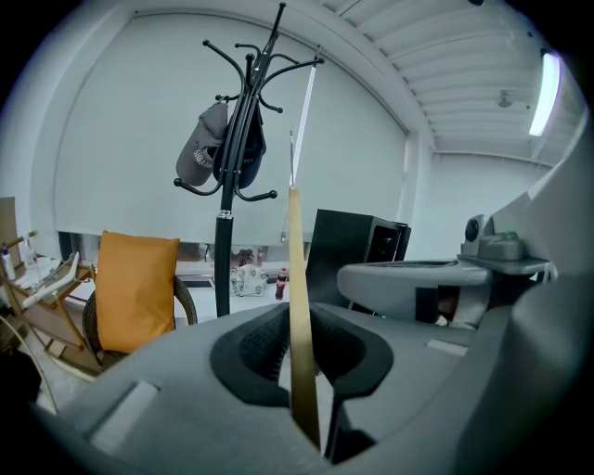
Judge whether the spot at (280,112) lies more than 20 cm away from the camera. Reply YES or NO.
YES

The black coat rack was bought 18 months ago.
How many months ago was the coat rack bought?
It was bought 18 months ago.

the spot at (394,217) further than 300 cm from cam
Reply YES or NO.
NO

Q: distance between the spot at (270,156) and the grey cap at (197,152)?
About 58.1 cm

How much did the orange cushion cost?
The photo doesn't show what the cushion cost, so I can't tell.

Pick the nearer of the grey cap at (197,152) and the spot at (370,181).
The grey cap at (197,152)

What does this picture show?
It's a wide-angle view from a gripper holding a long, thin wooden-handled tool upright in a room with a black coat rack, an orange cushion and a large pale blind.

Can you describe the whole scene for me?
A grey gripper with black fingers holds a slim, light-wood tool with a thin metal tip in the foreground. Behind it are a black coat stand with caps hanging on it, an orange cushion on a chair, and a black box-shaped object. The room has a large pale blind, a white ceiling and a bright light at the upper right.

